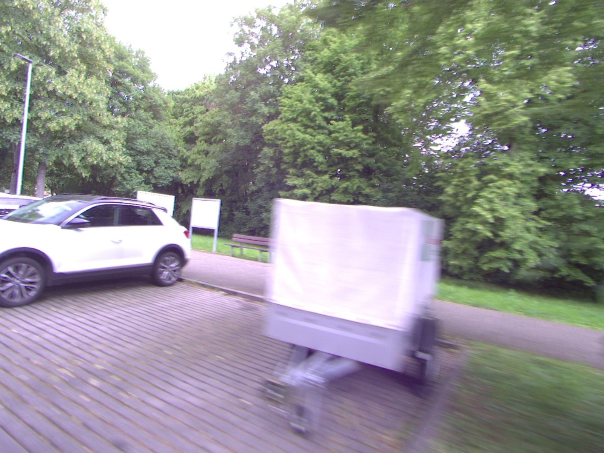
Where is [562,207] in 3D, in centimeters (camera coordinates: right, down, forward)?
(849, -58, 1247)

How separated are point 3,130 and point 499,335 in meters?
28.0

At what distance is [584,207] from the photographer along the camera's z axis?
1257 cm

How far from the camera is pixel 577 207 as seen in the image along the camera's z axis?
11992mm

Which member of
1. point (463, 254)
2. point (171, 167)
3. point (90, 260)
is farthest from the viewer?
point (171, 167)

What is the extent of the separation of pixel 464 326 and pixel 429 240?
3.22 metres

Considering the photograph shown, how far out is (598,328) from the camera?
288 inches

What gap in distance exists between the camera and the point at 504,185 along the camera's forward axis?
11695 millimetres

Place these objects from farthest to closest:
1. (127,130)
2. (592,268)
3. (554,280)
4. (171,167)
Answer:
(171,167) > (127,130) > (554,280) > (592,268)

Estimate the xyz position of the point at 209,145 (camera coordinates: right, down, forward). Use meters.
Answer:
(-8.21, -6.89, 32.79)

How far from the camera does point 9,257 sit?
498cm

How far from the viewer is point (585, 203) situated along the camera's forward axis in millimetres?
13218

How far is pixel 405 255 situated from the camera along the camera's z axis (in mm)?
2770

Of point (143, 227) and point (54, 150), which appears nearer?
point (143, 227)

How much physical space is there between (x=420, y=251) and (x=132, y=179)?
28.3 m

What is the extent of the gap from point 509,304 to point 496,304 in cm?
27

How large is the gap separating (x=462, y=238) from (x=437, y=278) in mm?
8753

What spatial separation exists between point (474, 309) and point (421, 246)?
539 cm

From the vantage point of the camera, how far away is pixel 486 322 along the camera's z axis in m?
6.56

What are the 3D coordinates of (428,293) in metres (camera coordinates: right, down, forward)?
(1.28, 0.66, 3.81)

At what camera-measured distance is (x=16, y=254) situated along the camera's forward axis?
4.93 meters

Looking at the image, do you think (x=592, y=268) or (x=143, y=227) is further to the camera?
(x=592, y=268)

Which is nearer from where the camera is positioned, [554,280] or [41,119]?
[554,280]
